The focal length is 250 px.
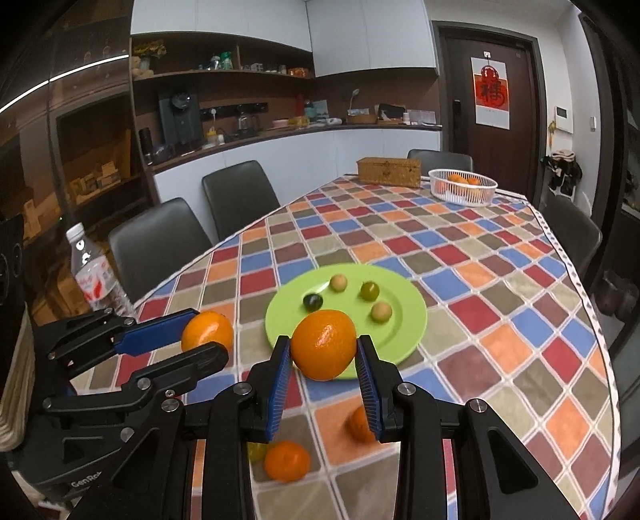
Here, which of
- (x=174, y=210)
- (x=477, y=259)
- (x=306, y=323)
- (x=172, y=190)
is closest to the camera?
(x=306, y=323)

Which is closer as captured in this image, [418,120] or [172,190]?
[172,190]

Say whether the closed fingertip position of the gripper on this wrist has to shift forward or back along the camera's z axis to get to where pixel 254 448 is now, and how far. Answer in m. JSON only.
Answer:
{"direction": "forward", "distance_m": 0.050}

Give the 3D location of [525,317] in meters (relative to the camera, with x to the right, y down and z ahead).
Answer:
(0.314, 0.065, 0.285)

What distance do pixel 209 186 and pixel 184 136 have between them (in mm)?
538

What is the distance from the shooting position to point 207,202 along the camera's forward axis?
3.420 feet

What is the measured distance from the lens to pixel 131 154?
748 millimetres

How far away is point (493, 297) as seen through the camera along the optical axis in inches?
13.19

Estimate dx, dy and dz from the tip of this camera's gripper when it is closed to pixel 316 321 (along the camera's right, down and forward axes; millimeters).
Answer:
(-5, -15, -15)

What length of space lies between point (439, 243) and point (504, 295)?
0.20 metres

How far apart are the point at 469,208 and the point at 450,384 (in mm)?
630

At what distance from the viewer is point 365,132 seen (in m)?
1.74

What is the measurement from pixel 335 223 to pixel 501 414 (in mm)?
554

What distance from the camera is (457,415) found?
6.7 centimetres

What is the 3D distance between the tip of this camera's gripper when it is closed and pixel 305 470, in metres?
0.13

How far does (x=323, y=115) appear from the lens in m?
2.04

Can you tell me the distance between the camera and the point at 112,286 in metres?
0.29

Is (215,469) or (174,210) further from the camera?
(174,210)

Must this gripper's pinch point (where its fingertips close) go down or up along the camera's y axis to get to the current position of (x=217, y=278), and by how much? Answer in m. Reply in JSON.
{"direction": "up", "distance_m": 0.031}

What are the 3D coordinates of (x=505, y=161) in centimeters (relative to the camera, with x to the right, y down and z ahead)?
(165.6, -104.2, 161.2)

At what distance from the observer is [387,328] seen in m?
0.31

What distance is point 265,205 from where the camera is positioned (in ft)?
3.96

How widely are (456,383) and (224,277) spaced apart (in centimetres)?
44.1

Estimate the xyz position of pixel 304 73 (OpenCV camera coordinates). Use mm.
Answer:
(-172, -1762, 1616)

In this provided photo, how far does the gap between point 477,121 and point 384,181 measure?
64.62 inches

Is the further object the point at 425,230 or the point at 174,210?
the point at 174,210

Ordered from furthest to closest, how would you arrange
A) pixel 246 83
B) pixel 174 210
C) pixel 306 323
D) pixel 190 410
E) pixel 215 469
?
pixel 246 83 > pixel 174 210 > pixel 306 323 > pixel 190 410 > pixel 215 469
